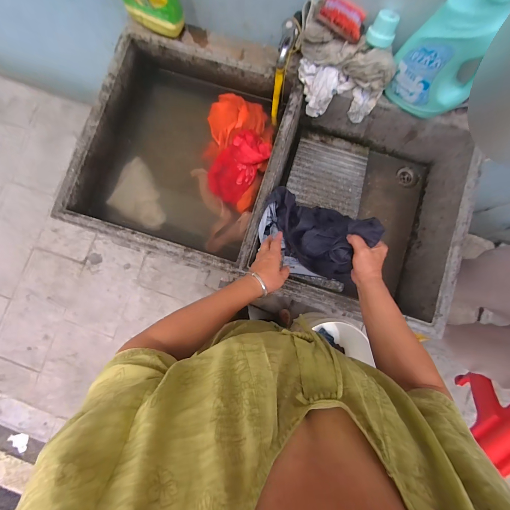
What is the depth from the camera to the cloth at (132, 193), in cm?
72.4
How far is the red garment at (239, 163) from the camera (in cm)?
69.6
